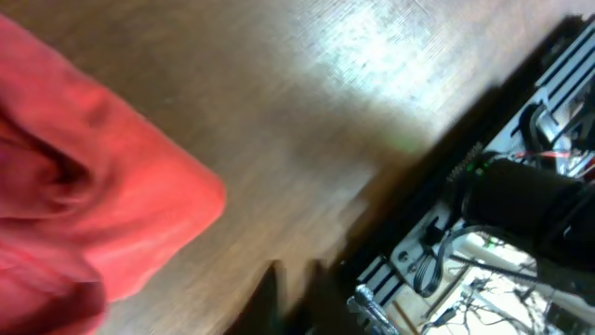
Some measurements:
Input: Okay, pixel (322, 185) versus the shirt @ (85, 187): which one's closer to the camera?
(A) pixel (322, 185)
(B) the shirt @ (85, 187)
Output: B
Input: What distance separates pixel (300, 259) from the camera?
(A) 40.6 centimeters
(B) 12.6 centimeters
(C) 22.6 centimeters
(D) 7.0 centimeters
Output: C
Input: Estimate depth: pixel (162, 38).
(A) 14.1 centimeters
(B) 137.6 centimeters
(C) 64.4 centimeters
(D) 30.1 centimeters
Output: A
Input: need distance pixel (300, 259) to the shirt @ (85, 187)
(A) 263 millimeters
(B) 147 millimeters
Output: B
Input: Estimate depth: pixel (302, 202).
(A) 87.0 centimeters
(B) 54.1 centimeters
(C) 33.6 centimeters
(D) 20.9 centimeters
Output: D
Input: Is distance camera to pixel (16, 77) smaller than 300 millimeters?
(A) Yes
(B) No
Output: A
